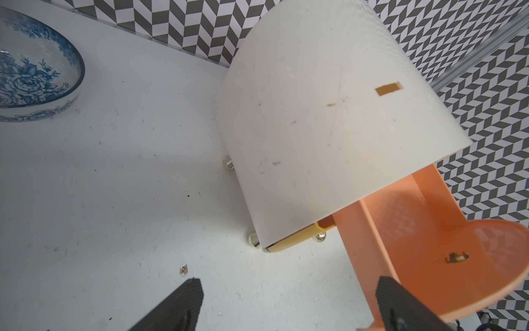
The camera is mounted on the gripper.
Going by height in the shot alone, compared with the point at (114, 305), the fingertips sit higher.
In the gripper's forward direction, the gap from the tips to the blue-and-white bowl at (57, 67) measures 0.196 meters.
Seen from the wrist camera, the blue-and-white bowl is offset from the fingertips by 0.267 meters to the left.
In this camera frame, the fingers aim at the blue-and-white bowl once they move up.
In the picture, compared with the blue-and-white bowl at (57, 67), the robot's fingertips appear lower.
